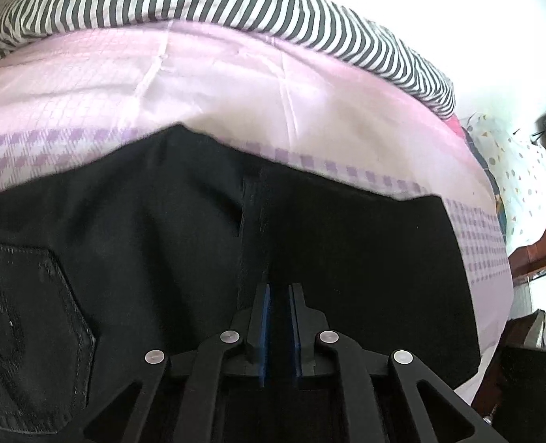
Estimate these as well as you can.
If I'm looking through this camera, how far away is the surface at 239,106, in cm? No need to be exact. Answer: 21 cm
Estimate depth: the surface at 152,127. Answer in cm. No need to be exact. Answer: 17 cm
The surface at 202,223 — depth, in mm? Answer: 146 mm
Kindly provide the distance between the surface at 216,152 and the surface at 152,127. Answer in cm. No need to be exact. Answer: 7 cm
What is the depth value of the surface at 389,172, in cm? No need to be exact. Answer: 26 cm
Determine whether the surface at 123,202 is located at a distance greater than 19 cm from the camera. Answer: Nope
